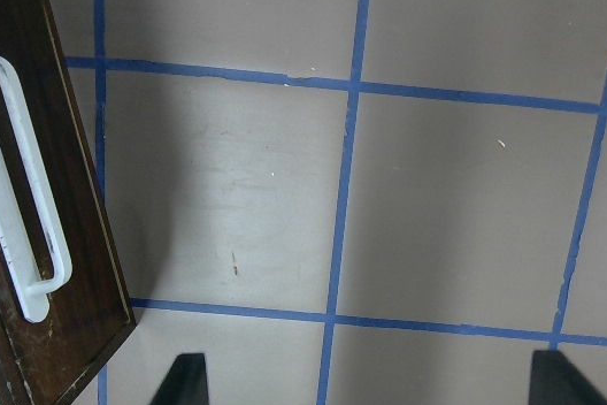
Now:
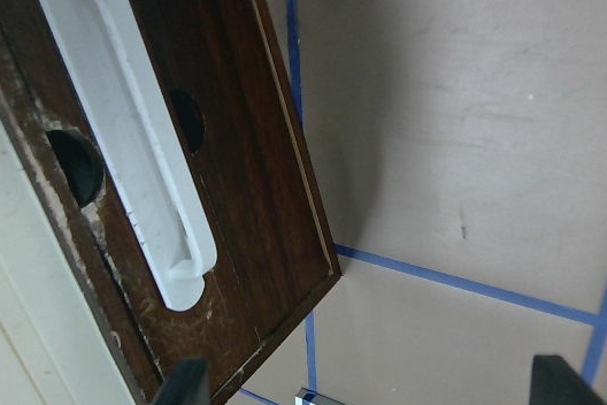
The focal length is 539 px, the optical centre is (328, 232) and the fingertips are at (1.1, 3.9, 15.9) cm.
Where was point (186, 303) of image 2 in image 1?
[39, 316]
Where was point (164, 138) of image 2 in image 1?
[42, 177]
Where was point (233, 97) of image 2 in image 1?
[60, 169]
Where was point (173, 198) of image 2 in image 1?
[44, 223]
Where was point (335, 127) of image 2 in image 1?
[133, 200]
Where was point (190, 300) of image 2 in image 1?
[41, 315]
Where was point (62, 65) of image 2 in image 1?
out of view
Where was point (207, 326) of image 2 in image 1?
[49, 342]
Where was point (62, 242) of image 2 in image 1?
out of view
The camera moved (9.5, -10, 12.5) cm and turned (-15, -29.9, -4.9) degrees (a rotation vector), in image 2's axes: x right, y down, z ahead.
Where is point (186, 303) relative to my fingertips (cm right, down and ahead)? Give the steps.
Match in image 1: (39, 316)
Lens distortion: small
With the camera's turn undone = (39, 316) rotated by (15, 29.9, 4.9) degrees = (346, 159)
Parallax in x = 346 - 186 = 160 px
Pixels from centre = 346 - 328 = 18 px
Depth = (focal length * move right - pixels from centre * move ahead) / parallax = (539 * 9.5 - 18 * 12.5) / 160 = (5120.5 - 225) / 160 = 4895.5 / 160 = 30.6 cm
Right of the camera = (x - centre x) * depth / focal length = (186 - 328) * 30.6 / 539 = -8.1 cm
Down from the camera = (y - centre y) * depth / focal length = (303 - 232) * 30.6 / 539 = 4.0 cm
From the fingertips = (right, down, depth) - fingertips = (-8.1, 4.0, 30.6) - (1.1, 3.9, 15.9) = (-9.2, 0.1, 14.7) cm
Would the fingertips close on that exact spot? no
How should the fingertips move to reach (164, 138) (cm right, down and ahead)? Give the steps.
Match in image 1: (42, 177)
Lens distortion: small
With the camera's turn undone = (42, 177) rotated by (15, 29.9, 4.9) degrees = (351, 28)
Parallax in x = 351 - 164 = 187 px
Pixels from centre = 351 - 328 = 23 px
Depth = (focal length * move right - pixels from centre * move ahead) / parallax = (539 * 9.5 - 23 * 12.5) / 187 = (5120.5 - 287.5) / 187 = 4833 / 187 = 25.8 cm
Right of the camera = (x - centre x) * depth / focal length = (164 - 328) * 25.8 / 539 = -7.9 cm
Down from the camera = (y - centre y) * depth / focal length = (138 - 232) * 25.8 / 539 = -4.5 cm
From the fingertips = (right, down, depth) - fingertips = (-7.9, -4.5, 25.8) - (1.1, 3.9, 15.9) = (-9.0, -8.4, 9.9) cm
Would the fingertips close on that exact spot? no
